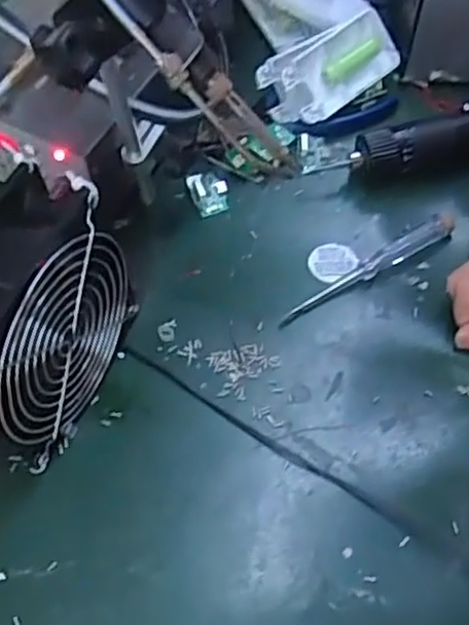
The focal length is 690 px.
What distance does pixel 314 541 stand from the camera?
368 mm

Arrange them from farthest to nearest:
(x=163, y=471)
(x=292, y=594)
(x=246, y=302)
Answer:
1. (x=246, y=302)
2. (x=163, y=471)
3. (x=292, y=594)

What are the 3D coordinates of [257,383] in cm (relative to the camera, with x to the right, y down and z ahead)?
(1.4, 4.4, 42.0)

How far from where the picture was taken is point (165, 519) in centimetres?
37.7

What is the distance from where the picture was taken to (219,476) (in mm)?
391

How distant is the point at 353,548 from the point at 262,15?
41.4 cm

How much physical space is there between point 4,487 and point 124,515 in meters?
0.070

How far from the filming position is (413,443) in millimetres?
395

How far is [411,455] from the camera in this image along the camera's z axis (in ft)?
1.287

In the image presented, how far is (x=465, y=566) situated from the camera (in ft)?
1.161

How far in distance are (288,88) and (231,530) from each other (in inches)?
12.14

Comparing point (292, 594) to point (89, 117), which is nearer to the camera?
point (292, 594)

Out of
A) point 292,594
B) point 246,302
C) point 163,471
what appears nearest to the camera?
point 292,594

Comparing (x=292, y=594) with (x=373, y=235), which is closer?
(x=292, y=594)

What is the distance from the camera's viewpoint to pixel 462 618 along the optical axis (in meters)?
0.339

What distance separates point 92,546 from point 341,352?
186 millimetres

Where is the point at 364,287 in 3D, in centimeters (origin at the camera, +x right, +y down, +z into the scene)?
(8.4, -1.6, 44.7)

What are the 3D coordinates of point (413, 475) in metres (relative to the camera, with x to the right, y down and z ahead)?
(0.104, 0.094, 0.386)

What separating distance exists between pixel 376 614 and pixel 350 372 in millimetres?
142

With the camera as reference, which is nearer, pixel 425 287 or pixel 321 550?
pixel 321 550

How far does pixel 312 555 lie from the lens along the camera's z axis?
364 mm

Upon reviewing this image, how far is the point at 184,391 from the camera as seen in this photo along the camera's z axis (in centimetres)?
42.0

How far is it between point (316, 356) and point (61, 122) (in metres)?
0.205
